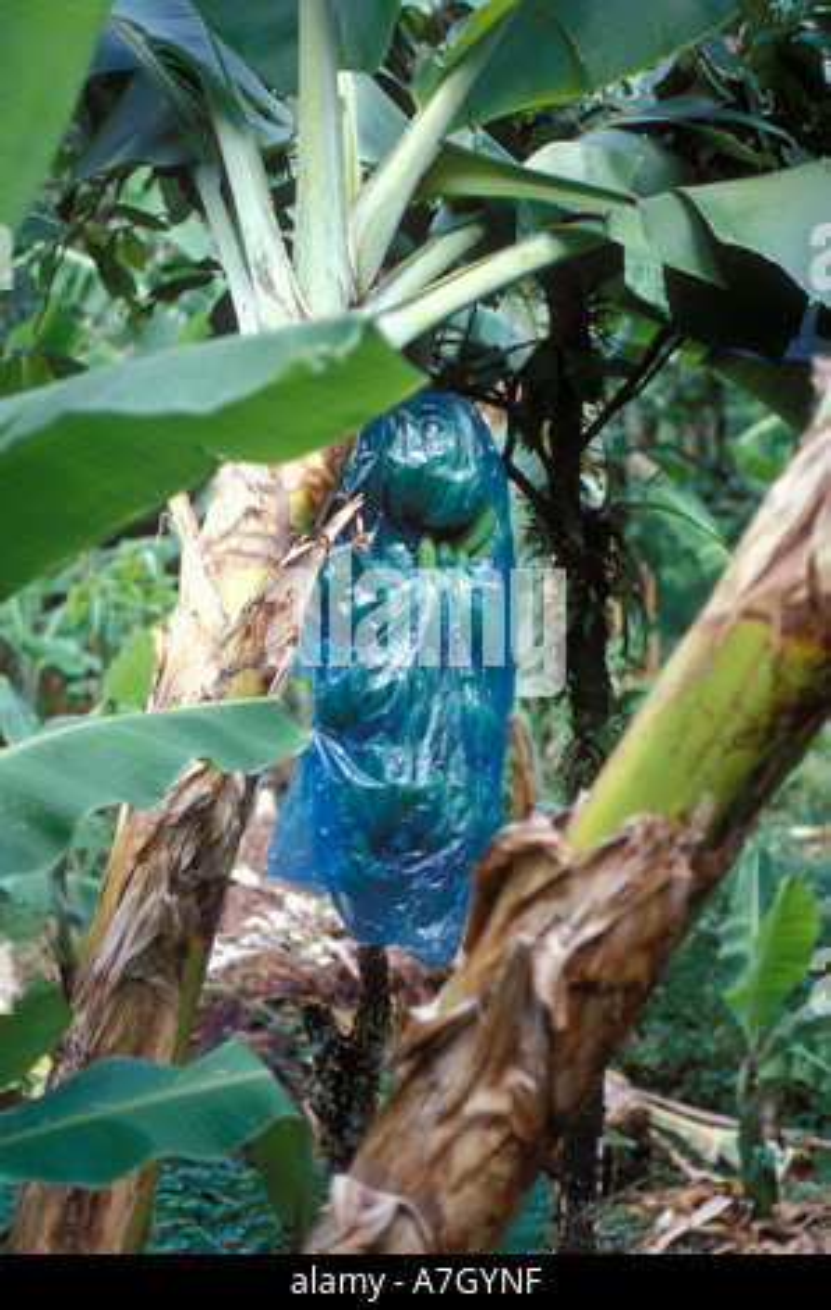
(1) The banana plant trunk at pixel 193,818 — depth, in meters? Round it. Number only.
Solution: 3.1
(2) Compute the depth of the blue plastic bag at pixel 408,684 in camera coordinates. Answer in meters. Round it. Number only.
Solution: 3.5
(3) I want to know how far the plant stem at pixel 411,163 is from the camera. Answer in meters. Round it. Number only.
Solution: 3.5
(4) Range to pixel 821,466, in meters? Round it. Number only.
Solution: 2.5
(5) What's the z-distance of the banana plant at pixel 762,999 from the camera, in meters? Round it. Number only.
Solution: 4.9
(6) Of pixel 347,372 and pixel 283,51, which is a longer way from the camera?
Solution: pixel 283,51
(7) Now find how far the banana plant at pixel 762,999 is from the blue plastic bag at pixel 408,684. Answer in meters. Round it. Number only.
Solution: 1.9
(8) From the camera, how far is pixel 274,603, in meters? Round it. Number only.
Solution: 3.3
